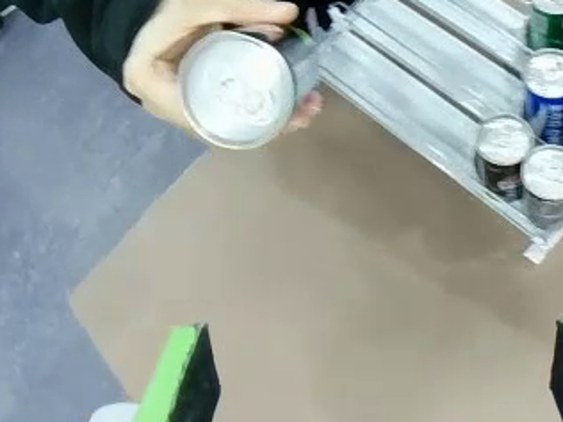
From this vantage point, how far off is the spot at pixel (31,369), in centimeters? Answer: Roughly 184.7 cm from the viewpoint.
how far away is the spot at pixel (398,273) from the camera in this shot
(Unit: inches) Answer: 26.5 in.
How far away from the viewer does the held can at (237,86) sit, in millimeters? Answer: 285 mm.
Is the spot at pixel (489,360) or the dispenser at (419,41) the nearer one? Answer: The closer one is the spot at pixel (489,360).
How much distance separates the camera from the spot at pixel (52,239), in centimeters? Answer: The spot at pixel (52,239) sits about 195.6 cm away.
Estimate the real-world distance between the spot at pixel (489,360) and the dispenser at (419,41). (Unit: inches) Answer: It's about 14.9 in.
